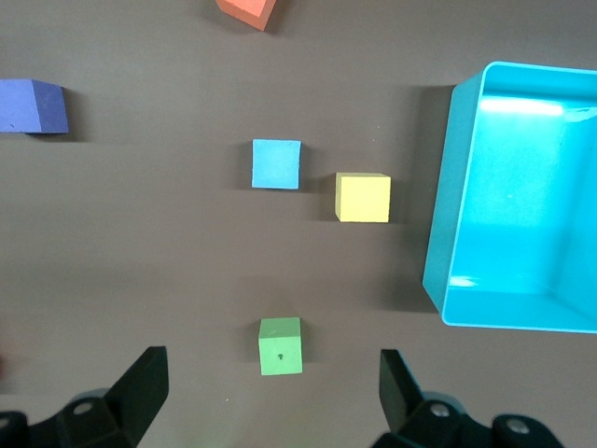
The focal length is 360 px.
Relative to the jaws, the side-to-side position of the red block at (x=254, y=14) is 42 millimetres left.
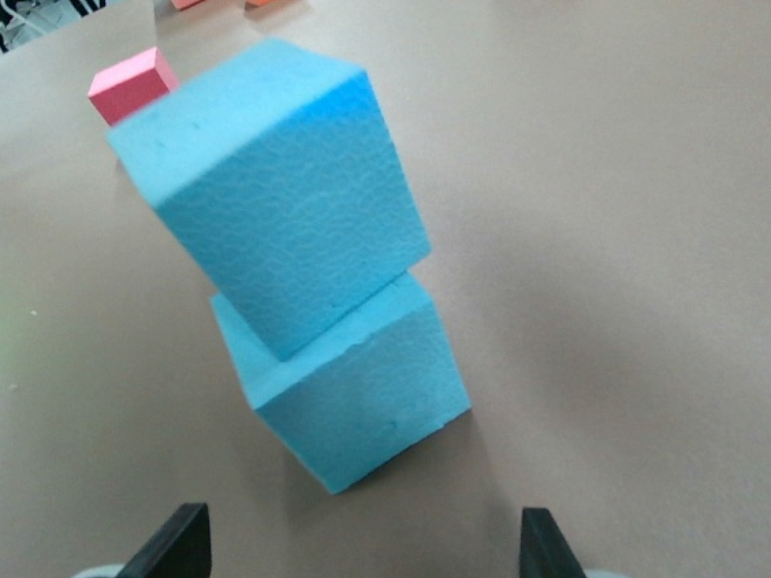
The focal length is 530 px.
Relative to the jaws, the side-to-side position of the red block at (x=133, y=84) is 201 millimetres left.
